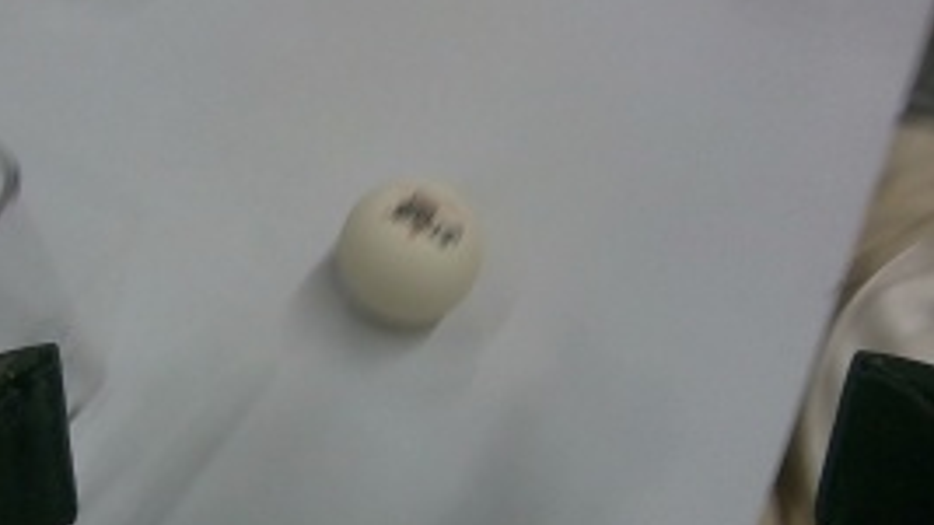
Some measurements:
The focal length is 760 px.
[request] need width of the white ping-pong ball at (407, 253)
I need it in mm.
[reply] Around 40 millimetres
